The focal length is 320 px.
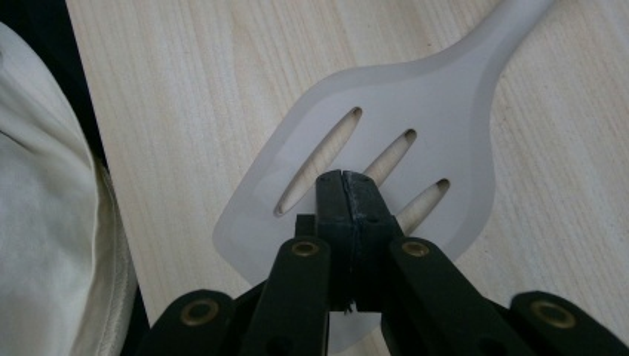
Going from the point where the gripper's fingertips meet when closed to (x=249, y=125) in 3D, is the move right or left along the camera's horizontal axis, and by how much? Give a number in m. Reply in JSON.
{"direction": "left", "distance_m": 0.033}

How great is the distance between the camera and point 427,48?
0.12 m

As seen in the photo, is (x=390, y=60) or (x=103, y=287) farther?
(x=103, y=287)

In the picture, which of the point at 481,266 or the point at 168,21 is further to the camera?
the point at 168,21

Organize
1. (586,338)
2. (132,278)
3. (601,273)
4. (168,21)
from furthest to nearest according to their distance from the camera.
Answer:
(132,278), (168,21), (601,273), (586,338)

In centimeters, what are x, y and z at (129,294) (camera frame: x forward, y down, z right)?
(15.1, 5.5, -8.7)

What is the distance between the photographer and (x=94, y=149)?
0.14m

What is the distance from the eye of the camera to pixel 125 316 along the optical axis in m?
0.15

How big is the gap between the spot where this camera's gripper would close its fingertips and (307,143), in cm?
2.3

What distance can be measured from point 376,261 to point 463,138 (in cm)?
6.3

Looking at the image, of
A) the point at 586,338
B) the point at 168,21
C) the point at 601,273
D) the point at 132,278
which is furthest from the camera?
the point at 132,278

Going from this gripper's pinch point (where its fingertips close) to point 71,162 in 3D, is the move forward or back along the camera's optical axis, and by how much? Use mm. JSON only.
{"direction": "forward", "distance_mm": 31}

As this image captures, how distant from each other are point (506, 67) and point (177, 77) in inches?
4.84

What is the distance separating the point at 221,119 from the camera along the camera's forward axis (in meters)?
0.12

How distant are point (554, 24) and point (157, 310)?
0.582ft

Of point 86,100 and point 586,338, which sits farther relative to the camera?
point 86,100

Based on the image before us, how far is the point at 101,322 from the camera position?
14.5 centimetres

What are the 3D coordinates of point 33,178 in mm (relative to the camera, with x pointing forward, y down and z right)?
(140, 1, -123)

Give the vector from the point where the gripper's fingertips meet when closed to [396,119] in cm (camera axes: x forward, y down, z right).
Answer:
(0.4, -2.8, 2.1)

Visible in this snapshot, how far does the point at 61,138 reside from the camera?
143mm

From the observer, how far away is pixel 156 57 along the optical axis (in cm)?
12.9

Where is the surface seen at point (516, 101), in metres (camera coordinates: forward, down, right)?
(0.112, -0.027, 0.071)

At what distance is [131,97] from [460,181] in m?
0.13

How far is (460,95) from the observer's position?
0.375 feet

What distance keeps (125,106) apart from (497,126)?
5.56 inches

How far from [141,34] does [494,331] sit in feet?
0.50

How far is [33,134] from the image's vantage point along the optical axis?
0.14m
